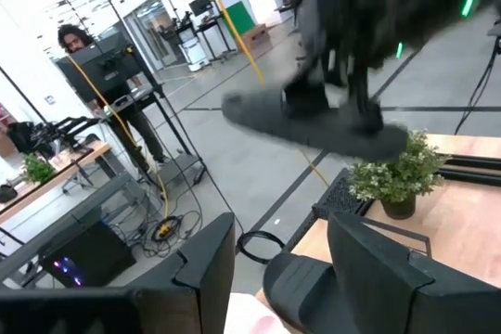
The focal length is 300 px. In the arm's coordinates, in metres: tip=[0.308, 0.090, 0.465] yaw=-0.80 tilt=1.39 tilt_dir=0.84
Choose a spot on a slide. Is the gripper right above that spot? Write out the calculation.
Slide: at (314, 125)
Going straight down, the gripper lands: below the image
Gap right in the image ≈ 0.035 m
Gap up in the image ≈ 0.218 m
Image right, in the arm's axes = (cos(yaw), sin(yaw)) = (cos(-0.80), sin(-0.80)) = (0.697, -0.717)
Image up, in the arm's axes = (-sin(yaw), cos(yaw)) = (0.717, 0.697)
Move = gap right * image right + gap up * image up = 0.035 * (0.697, -0.717) + 0.218 * (0.717, 0.697) = (0.181, 0.127) m
New position = tip + move = (0.308, 0.090) + (0.181, 0.127) = (0.489, 0.217) m
Length of the move = sqrt(0.181^2 + 0.127^2) = 0.221 m
Lined up (within 0.02 m)? 0.221 >= 0.02, so no
